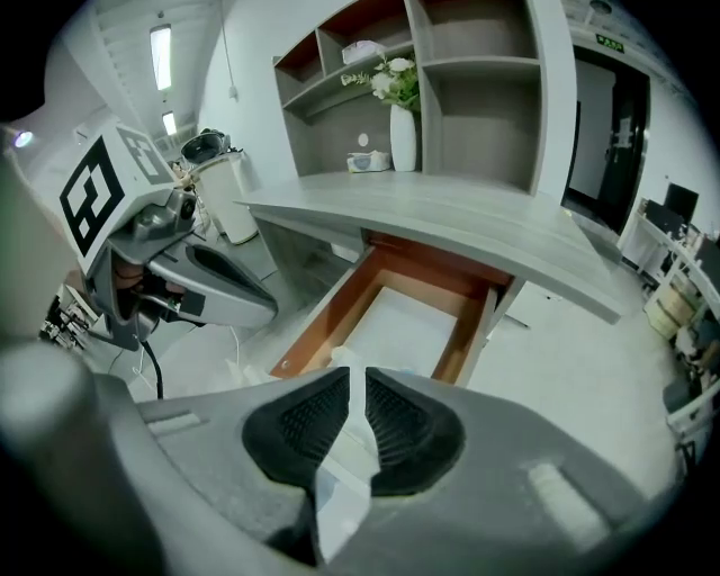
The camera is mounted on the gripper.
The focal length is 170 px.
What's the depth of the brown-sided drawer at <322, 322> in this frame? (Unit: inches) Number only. 8.9
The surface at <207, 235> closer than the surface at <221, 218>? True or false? False.
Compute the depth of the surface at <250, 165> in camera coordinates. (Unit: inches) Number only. 49.2
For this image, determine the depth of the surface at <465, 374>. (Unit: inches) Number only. 5.2
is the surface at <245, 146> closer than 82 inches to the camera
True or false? True.
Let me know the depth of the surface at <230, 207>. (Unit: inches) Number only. 46.9
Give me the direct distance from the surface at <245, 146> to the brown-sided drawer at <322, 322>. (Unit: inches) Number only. 72.9
